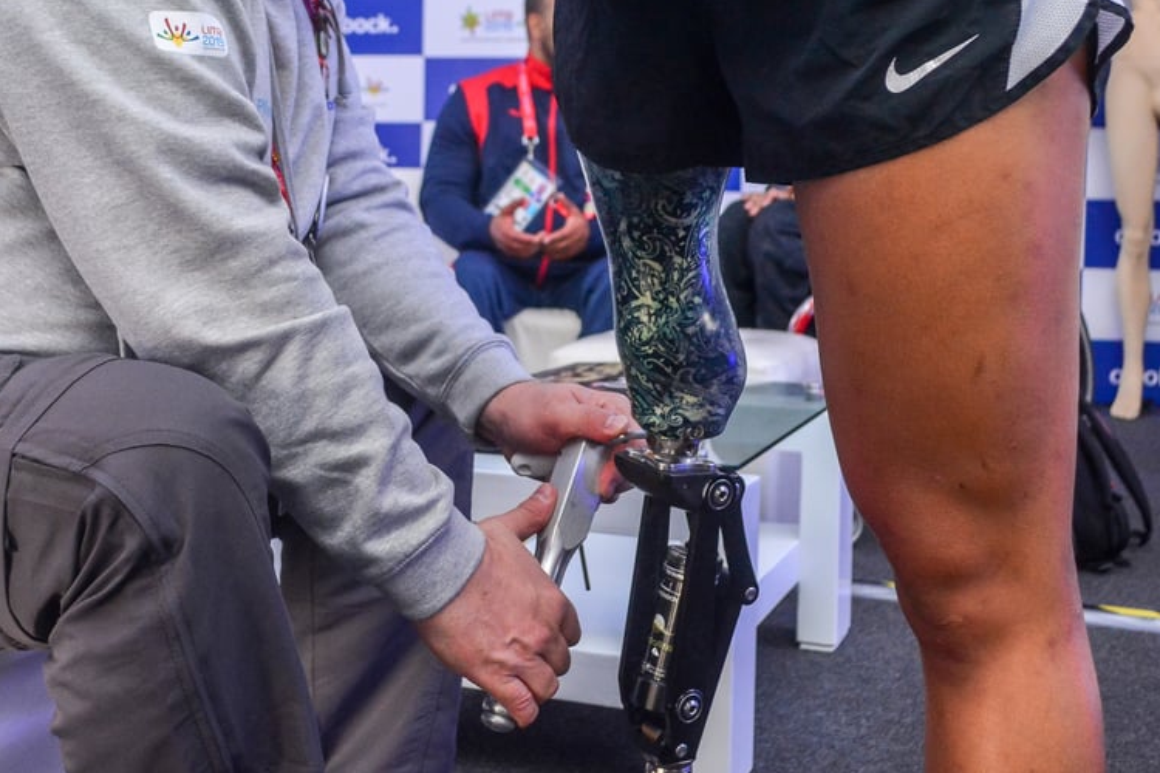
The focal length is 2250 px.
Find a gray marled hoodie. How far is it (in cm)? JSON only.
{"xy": [76, 149], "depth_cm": 166.8}
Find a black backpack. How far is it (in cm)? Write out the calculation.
Pixel: (1103, 487)
Edge pixels: (1083, 330), (1112, 566)
Span in the image = √((1112 - 1083)² + (566 - 330)²) = 238 px
Physical span ≈ 37.3 cm
Distance = focal length × physical span / span in the image = 2250 × 37.3 / 238 = 352.6 cm
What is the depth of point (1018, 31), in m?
1.498
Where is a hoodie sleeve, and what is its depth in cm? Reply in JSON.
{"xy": [184, 175], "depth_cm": 166.7}
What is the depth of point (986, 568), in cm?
155.6
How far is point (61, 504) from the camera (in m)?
1.544
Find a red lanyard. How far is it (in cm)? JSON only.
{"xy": [324, 48], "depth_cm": 208.0}
